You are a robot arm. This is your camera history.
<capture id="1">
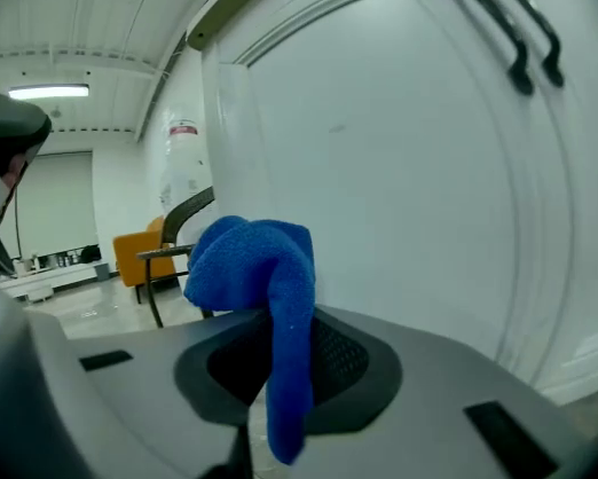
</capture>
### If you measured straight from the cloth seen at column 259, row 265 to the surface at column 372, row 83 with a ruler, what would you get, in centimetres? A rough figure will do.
15 cm.

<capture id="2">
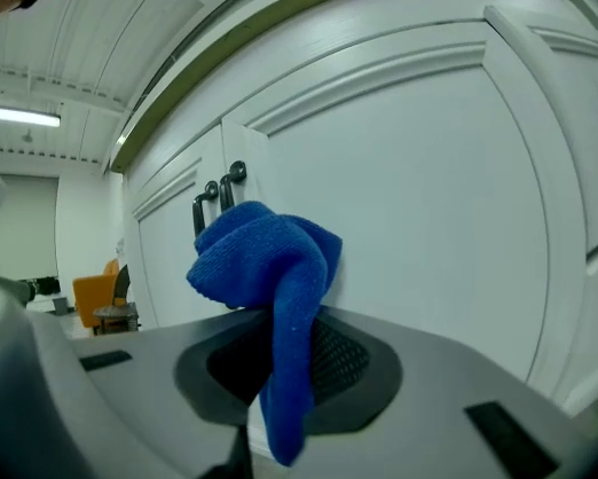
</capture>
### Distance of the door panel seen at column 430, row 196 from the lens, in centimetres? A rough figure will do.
9 cm.

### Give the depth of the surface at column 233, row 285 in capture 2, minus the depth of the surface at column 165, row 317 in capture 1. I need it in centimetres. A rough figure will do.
-76 cm.

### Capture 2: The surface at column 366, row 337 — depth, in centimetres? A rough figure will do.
7 cm.

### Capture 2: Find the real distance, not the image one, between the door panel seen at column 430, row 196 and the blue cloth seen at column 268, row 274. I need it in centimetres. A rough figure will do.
11 cm.

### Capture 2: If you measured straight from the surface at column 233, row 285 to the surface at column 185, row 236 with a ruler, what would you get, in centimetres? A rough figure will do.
15 cm.

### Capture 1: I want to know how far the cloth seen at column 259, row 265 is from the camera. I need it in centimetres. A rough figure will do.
9 cm.

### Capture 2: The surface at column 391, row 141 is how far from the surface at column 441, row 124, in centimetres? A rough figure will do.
4 cm.

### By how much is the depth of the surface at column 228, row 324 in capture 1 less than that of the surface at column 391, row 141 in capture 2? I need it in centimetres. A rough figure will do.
2 cm.

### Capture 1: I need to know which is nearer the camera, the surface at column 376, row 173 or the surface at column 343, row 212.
The surface at column 376, row 173.

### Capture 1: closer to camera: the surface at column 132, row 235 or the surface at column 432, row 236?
The surface at column 432, row 236.

